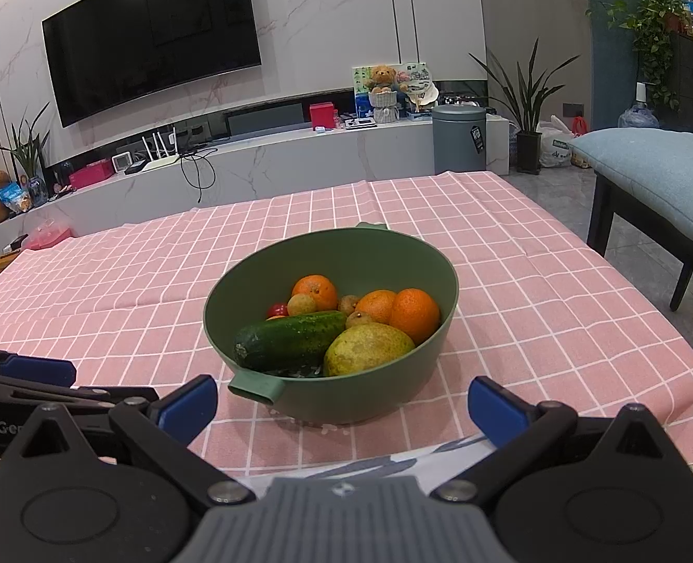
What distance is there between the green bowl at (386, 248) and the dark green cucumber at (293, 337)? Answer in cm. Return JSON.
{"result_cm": 13.8}
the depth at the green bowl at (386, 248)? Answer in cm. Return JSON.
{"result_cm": 37.1}
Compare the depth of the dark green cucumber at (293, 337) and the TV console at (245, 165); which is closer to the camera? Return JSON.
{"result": "dark green cucumber"}
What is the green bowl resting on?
The green bowl is on a table covered with a pink cloth with white grid lines.
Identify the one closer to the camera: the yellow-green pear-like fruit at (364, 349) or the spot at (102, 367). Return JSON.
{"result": "yellow-green pear-like fruit at (364, 349)"}
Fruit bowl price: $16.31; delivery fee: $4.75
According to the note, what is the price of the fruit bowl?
The fruit bowl costs $16.31.
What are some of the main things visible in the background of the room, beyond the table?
Television, potted plants, grey bin, teddy bear
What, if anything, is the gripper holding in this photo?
The gripper is not holding anything.
